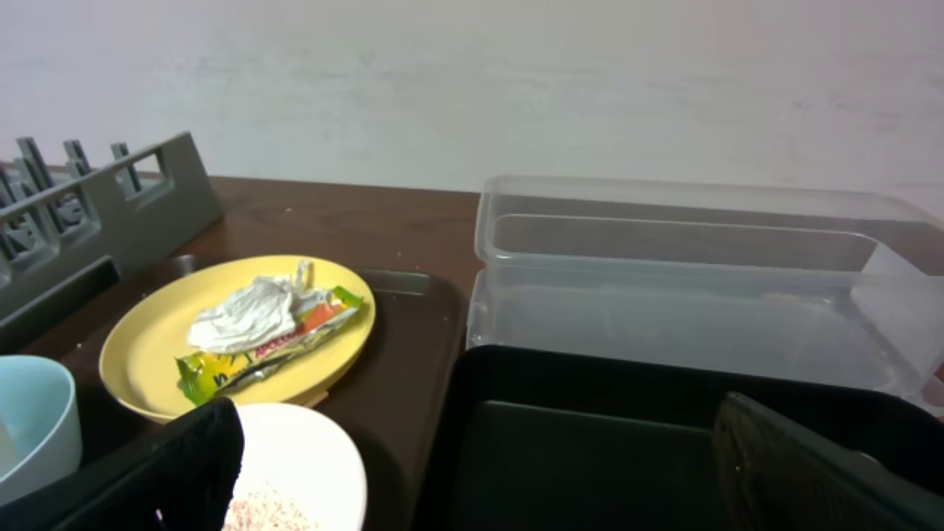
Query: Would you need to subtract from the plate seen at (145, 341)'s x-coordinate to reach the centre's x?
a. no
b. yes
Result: a. no
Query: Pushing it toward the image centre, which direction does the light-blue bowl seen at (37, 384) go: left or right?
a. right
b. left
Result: a. right
